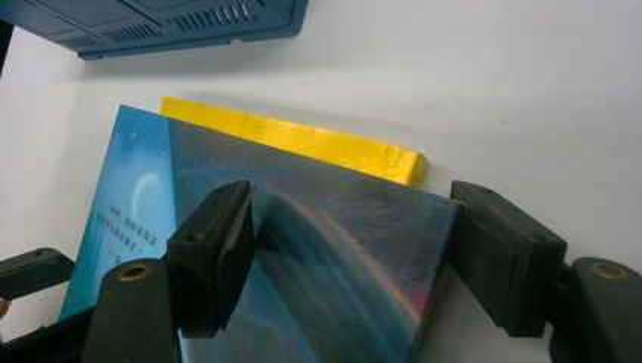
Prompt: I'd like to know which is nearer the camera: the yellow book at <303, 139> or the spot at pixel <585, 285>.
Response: the spot at pixel <585, 285>

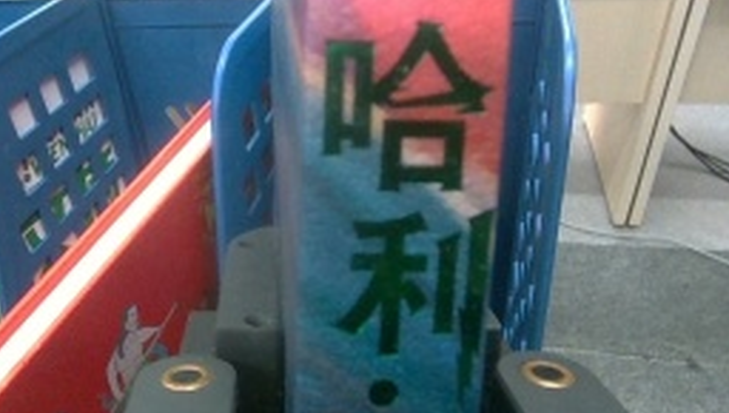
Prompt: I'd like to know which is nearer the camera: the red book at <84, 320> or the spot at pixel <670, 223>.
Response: the red book at <84, 320>

